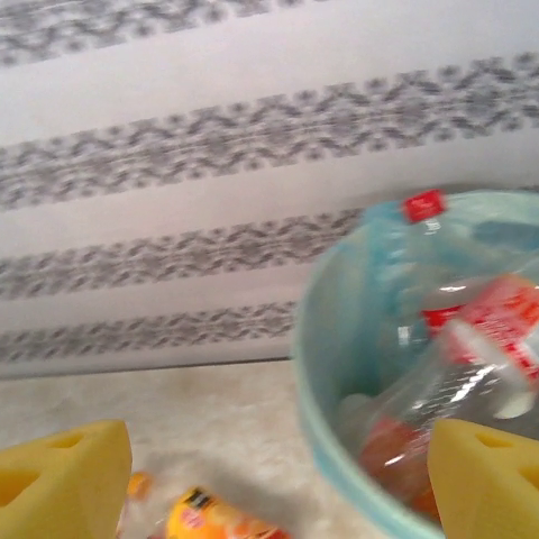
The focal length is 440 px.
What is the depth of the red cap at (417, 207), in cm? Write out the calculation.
Actual span ≈ 3.1 cm
Opposite edges: (403, 212), (444, 199)
Apparent span = √((444 - 403)² + (212 - 199)²) = 43 px
Depth = focal length · actual span / apparent span = 440 · 3.1 / 43 = 31.7 cm
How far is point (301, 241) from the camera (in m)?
0.499
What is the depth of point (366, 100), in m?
0.382
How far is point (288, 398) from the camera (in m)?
0.591
